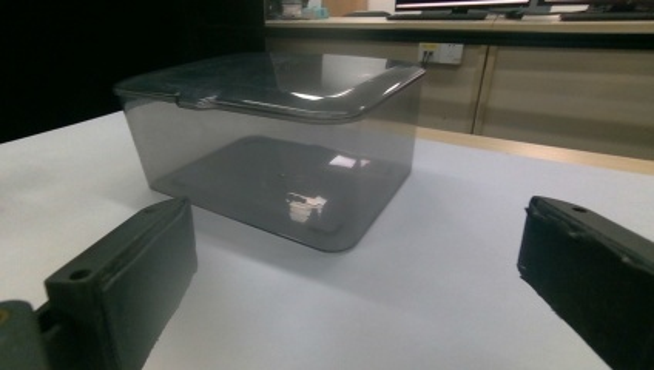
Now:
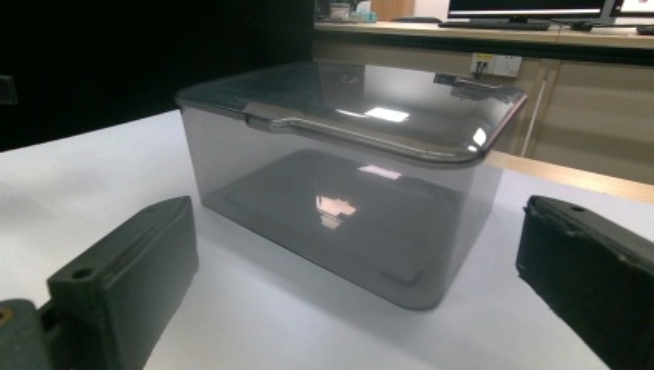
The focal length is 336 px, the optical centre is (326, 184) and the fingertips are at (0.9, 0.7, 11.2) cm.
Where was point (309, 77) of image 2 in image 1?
[240, 64]
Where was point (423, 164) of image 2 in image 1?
[321, 123]
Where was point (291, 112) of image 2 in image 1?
[215, 92]
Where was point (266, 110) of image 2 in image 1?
[193, 92]
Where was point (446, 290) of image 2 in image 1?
[362, 235]
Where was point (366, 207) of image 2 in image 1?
[300, 177]
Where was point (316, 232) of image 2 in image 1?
[257, 202]
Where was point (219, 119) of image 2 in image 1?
[155, 105]
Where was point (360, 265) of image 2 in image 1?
[292, 224]
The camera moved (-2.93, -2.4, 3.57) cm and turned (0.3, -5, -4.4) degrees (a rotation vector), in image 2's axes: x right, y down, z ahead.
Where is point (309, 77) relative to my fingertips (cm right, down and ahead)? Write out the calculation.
Same point in image 1: (240, 64)
Lens distortion: small
With the camera's turn undone = (240, 64) rotated by (-0.3, 5, 4.4) degrees = (280, 63)
Disparity in x = 280 - 309 = -29 px
Pixels from centre = 280 - 326 = -46 px
Depth = (focal length * move right - pixels from centre * move ahead) / disparity = (336 * (-2.93) - (-46) * 3.57) / (-29) = (-984.48 - (-164.22)) / (-29) = -820.26 / (-29) = 28.3 cm
Right of the camera = (x - centre x) * depth / focal length = (309 - 326) * 28.3 / 336 = -1.4 cm
Down from the camera = (y - centre y) * depth / focal length = (77 - 184) * 28.3 / 336 = -9.0 cm
From the fingertips = (right, down, depth) - fingertips = (-1.4, -9.0, 28.3) - (0.9, 0.7, 11.2) = (-2.3, -9.7, 17.1) cm
If I closed now, would that point be between the fingertips? no
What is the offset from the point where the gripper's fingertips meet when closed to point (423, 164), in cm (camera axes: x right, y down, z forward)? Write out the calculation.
Same point in image 1: (321, 123)
Lens distortion: small
With the camera's turn undone = (321, 123) rotated by (-0.3, 5, 4.4) degrees = (355, 126)
Disparity in x = 355 - 423 = -68 px
Pixels from centre = 355 - 326 = 29 px
Depth = (focal length * move right - pixels from centre * move ahead) / disparity = (336 * (-2.93) - 29 * 3.57) / (-68) = (-984.48 - 103.53) / (-68) = -1088.01 / (-68) = 16.0 cm
Right of the camera = (x - centre x) * depth / focal length = (423 - 326) * 16.0 / 336 = 4.6 cm
Down from the camera = (y - centre y) * depth / focal length = (164 - 184) * 16.0 / 336 = -1.0 cm
From the fingertips = (right, down, depth) - fingertips = (4.6, -1.0, 16.0) - (0.9, 0.7, 11.2) = (3.7, -1.7, 4.8) cm
If I closed now, would that point be between the fingertips? no
